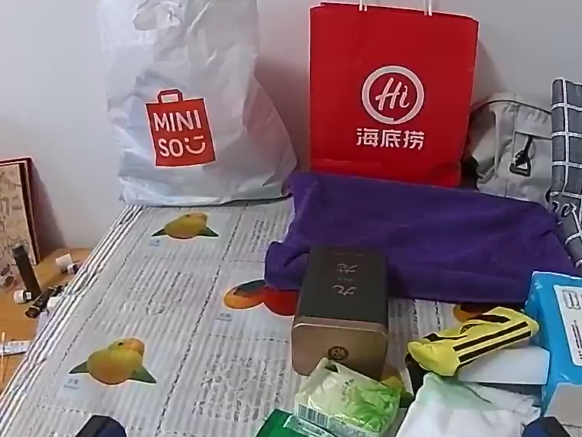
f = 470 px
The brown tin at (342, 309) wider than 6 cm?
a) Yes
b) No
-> a
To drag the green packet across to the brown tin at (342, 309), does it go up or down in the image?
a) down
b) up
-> b
